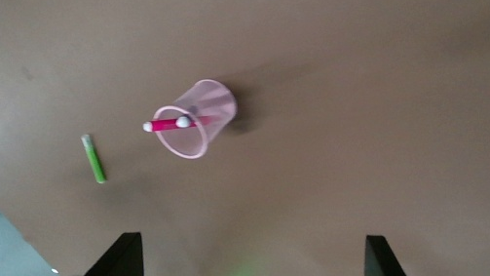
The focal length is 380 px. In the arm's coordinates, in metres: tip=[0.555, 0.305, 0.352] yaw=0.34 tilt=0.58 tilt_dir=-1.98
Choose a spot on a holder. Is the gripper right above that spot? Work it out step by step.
Holder: at (198, 119)
Where the gripper would land: (390, 16)
Offset right in the picture ≈ -0.233 m
Offset up in the picture ≈ -0.149 m
Picture right, in the arm's axes = (cos(yaw), sin(yaw)) = (cos(0.34), sin(0.34)) = (0.943, 0.333)
Picture up, in the arm's axes = (-sin(yaw), cos(yaw)) = (-0.333, 0.943)
Move = offset right * picture right + offset up * picture up = -0.233 * (0.943, 0.333) + (-0.149) * (-0.333, 0.943) = (-0.170, -0.218) m
New position = tip + move = (0.555, 0.305) + (-0.170, -0.218) = (0.385, 0.087) m
Length of the move = sqrt((-0.170)^2 + (-0.218)^2) = 0.276 m
Lined up (within 0.02 m)? 0.276 >= 0.02, so no
